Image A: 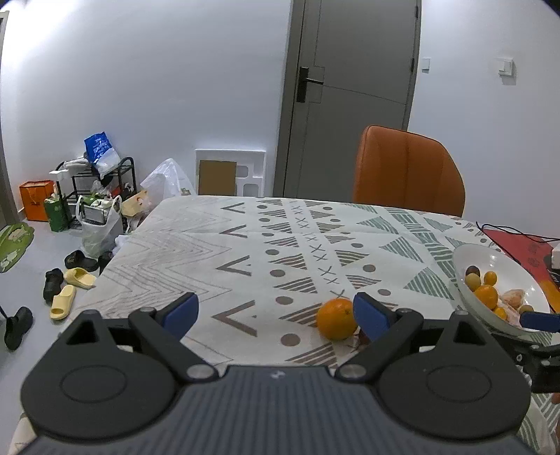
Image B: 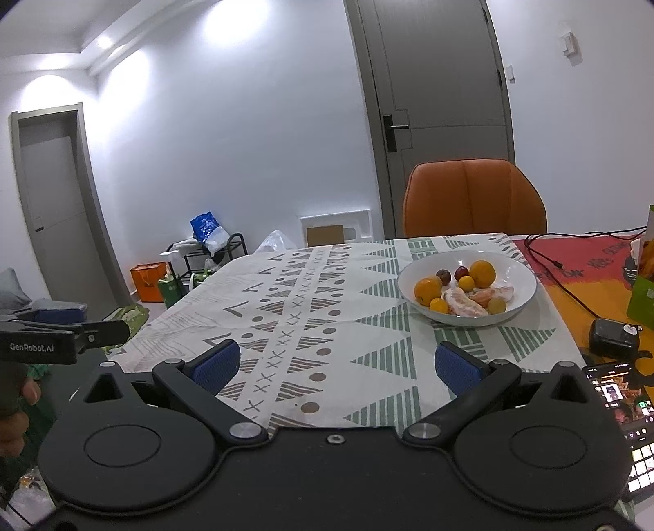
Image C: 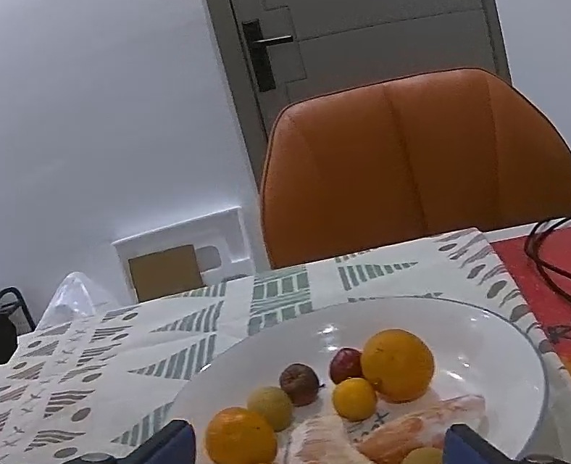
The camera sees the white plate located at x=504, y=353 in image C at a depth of 0.27 metres.
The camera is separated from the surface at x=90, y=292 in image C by 1.70 metres.
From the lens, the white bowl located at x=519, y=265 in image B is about 0.40 metres away.
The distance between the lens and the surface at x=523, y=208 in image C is 0.74 metres.
